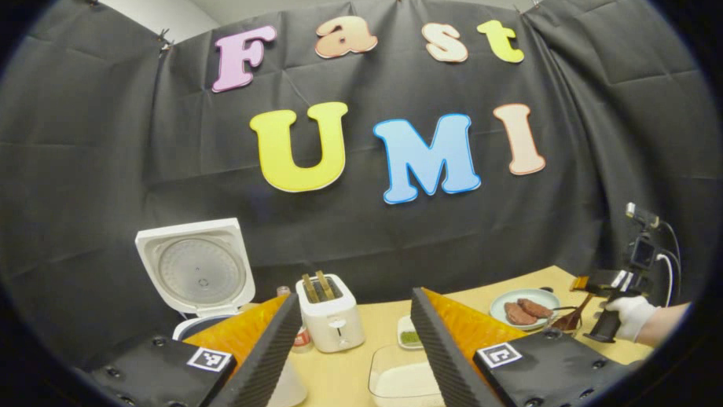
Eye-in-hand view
sensor-to-spot at pixel column 251, row 162 distance	33.2 inches
sensor-to-spot at pixel column 372, row 295 distance	35.5 inches
sensor-to-spot at pixel column 231, row 175 distance	33.1 inches
sensor-to-spot at pixel column 174, row 230 distance	17.3 inches
sensor-to-spot at pixel column 354, row 248 distance	34.6 inches
